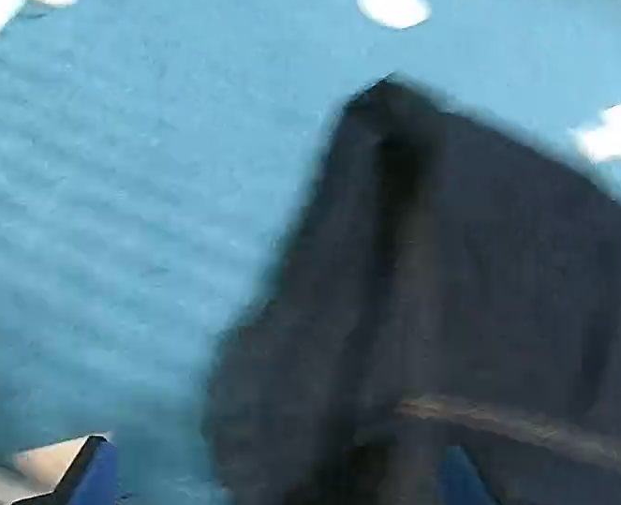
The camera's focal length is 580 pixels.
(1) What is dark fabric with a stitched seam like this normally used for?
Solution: It is normally used for making clothing, such as trousers.
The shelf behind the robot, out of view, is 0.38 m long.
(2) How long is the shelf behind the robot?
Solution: The shelf is 0.38 m long.
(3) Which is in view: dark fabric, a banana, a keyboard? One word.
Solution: Fabric
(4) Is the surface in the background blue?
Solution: Yes, it's blue.
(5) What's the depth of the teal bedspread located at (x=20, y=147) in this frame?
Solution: 24.6 cm.
